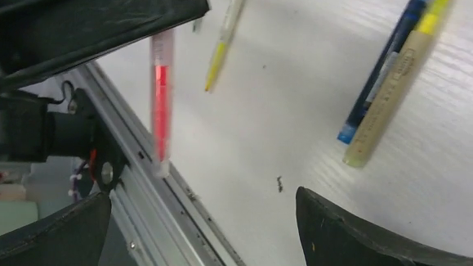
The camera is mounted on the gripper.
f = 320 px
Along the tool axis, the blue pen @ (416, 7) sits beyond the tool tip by 8.5cm.
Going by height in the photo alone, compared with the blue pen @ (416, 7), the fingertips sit lower.
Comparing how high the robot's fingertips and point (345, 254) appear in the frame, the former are higher.
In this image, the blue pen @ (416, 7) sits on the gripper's right.
